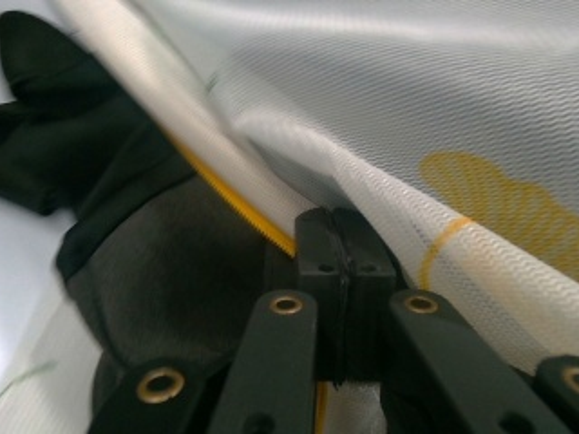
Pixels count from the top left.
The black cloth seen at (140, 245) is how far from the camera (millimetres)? 164
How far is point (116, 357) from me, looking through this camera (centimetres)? 12.9
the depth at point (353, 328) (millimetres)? 82
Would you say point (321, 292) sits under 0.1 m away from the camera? Yes
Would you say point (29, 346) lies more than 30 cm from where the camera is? No
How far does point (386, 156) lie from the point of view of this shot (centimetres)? 10.8
